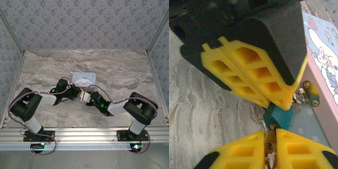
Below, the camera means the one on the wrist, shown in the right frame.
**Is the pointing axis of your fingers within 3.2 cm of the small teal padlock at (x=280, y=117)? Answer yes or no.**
Yes

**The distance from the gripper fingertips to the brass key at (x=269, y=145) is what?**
0.5 in

